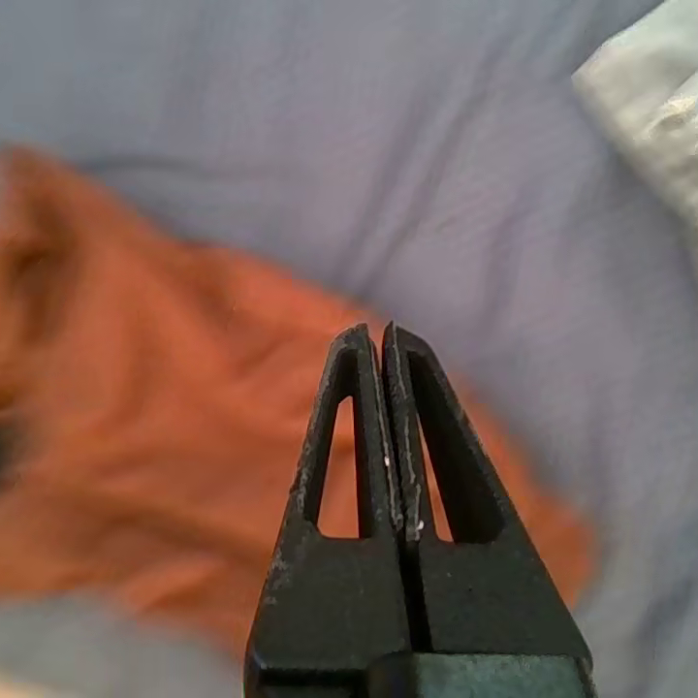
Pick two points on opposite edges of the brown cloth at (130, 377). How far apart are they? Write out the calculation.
Physical size ≈ 23.3 cm
Endpoints: (25, 596), (194, 244)
Apparent size = √((194 − 25)² + (596 − 244)²) = 390 px
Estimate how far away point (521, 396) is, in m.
0.328
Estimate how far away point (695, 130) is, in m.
0.243
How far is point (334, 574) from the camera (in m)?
0.077
